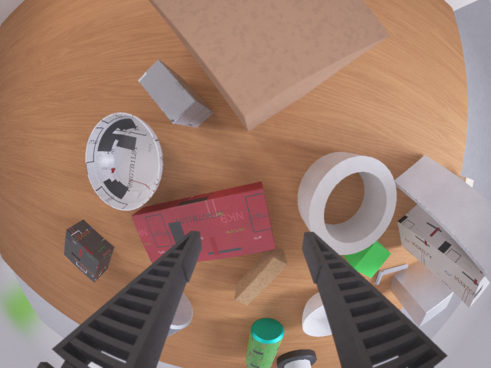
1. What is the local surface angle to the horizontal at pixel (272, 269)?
0 deg
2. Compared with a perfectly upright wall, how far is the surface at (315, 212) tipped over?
90 deg
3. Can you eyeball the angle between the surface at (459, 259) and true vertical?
0 deg
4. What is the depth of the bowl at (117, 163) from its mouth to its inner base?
0.04 m
